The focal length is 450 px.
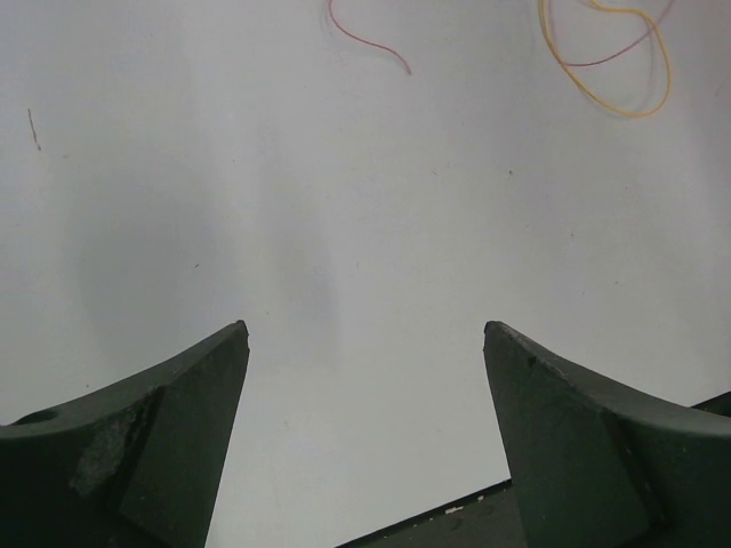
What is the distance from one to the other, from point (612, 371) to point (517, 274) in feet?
0.441

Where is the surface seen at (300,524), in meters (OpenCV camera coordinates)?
(-0.048, 0.175, 0.313)

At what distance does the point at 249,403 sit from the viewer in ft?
0.997

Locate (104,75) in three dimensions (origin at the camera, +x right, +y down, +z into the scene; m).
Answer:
(-0.168, -0.128, 0.280)

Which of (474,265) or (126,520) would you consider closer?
(126,520)

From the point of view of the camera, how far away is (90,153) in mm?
277

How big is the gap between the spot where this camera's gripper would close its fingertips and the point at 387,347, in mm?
191

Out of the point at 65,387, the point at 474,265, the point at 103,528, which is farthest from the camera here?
the point at 474,265

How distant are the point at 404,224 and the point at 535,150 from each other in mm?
140

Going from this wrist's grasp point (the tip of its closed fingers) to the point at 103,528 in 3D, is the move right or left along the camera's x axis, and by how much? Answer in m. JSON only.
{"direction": "left", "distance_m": 0.041}

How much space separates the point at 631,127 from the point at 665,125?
44 millimetres

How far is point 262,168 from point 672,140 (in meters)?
0.394

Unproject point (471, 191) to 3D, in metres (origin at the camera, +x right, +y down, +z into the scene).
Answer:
(0.082, -0.070, 0.361)

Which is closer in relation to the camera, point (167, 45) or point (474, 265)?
point (167, 45)

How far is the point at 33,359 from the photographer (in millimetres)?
265

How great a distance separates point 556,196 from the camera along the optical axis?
38.7 cm

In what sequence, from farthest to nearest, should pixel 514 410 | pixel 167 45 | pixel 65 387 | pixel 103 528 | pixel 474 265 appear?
pixel 474 265
pixel 167 45
pixel 65 387
pixel 514 410
pixel 103 528

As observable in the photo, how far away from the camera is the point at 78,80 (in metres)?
0.275

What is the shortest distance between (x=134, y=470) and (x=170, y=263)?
0.234 metres

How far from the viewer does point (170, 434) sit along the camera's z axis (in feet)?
0.300

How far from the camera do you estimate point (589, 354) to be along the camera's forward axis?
1.297 ft

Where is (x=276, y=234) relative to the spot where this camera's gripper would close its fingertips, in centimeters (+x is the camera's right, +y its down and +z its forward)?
(-6.3, -4.8, 16.3)

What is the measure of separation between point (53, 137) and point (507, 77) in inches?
13.30

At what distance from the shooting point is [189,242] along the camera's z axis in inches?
11.57

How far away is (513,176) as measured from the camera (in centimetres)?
37.4

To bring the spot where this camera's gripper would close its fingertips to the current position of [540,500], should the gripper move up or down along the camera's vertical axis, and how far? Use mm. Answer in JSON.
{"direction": "down", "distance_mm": 33}
